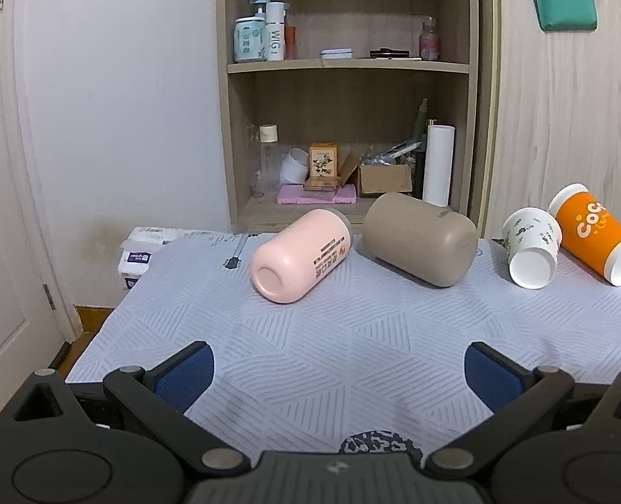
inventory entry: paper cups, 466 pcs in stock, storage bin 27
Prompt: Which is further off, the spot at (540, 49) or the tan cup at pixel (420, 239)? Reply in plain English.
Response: From the camera's viewpoint, the farther of the spot at (540, 49) and the tan cup at pixel (420, 239) is the spot at (540, 49).

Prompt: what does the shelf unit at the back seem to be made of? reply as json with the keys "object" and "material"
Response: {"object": "shelf unit", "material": "wood"}

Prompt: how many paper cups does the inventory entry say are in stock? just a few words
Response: 466 pcs in stock

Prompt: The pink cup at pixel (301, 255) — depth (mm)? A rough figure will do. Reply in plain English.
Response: The scene depth at the pink cup at pixel (301, 255) is 346 mm.

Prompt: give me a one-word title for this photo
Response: cups

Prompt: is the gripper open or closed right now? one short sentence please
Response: the gripper is open.

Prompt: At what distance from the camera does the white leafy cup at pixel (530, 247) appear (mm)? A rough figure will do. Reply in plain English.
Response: In camera coordinates, the white leafy cup at pixel (530, 247) has a depth of 347 mm.

